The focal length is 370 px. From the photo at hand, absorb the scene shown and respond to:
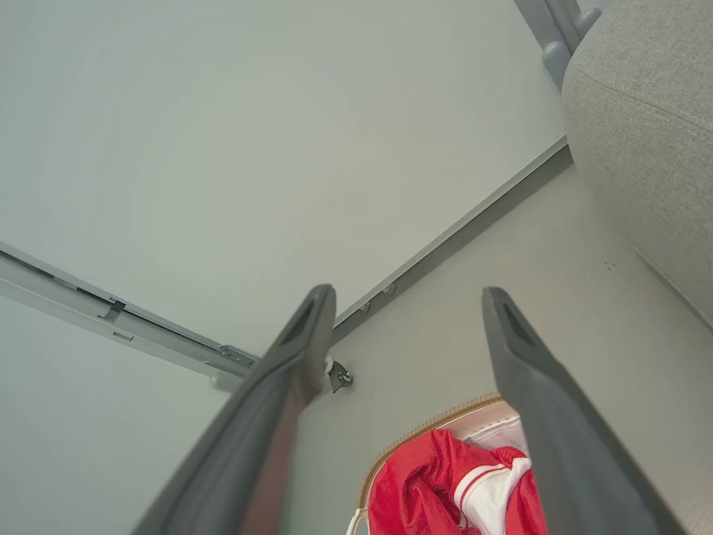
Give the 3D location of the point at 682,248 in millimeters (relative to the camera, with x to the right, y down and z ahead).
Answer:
(243, -14, 244)

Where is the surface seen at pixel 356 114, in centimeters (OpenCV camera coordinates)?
(0.2, -25.9, 61.5)

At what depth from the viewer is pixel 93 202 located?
701mm

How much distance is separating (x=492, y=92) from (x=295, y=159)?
35.9cm

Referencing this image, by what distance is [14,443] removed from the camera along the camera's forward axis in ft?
1.869

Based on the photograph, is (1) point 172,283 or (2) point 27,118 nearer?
(2) point 27,118

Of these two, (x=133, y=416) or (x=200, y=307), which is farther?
(x=200, y=307)

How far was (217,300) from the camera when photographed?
2.855ft

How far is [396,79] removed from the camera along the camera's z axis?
0.581 metres

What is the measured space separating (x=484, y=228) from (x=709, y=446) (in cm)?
53.6

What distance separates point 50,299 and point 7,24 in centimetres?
46.0

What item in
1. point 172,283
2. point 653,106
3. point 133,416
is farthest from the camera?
point 172,283

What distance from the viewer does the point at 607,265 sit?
20.70 inches

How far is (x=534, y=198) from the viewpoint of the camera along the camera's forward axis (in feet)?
2.346

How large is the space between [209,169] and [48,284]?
0.407m

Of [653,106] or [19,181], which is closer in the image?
[653,106]

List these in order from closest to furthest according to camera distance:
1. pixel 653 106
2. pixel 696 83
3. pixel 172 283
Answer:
pixel 696 83, pixel 653 106, pixel 172 283

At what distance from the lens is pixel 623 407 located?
41.5 centimetres

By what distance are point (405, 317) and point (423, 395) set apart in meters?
0.205

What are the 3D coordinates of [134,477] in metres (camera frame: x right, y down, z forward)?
(-0.376, 0.357, 0.647)

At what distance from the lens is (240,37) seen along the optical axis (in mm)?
545

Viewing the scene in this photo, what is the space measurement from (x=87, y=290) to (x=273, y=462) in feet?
3.054

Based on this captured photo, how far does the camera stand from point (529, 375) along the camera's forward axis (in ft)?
0.247
